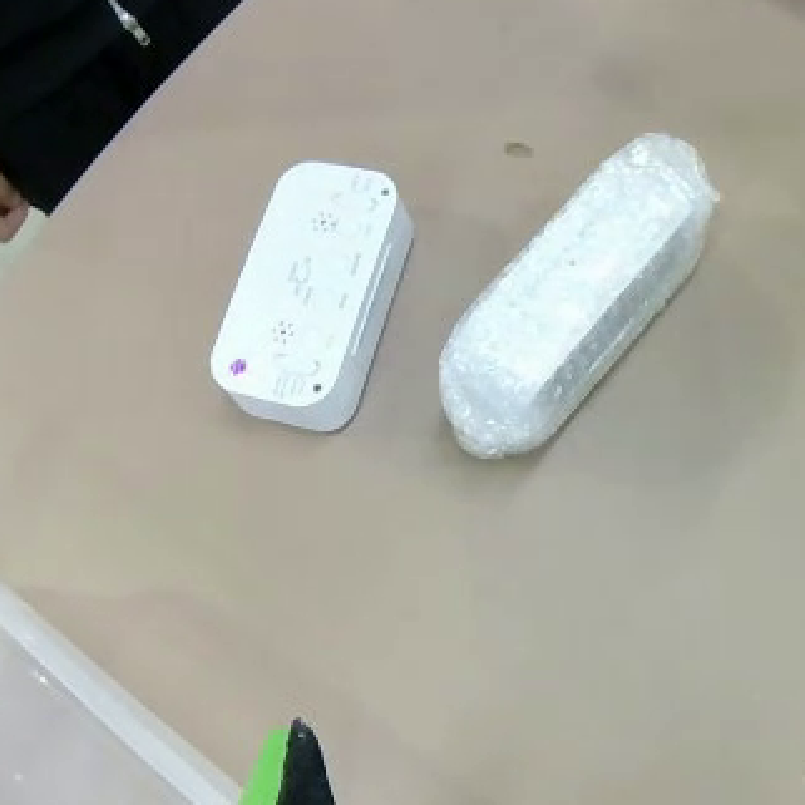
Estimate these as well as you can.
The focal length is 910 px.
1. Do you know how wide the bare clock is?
80 millimetres.
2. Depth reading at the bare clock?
445 millimetres.
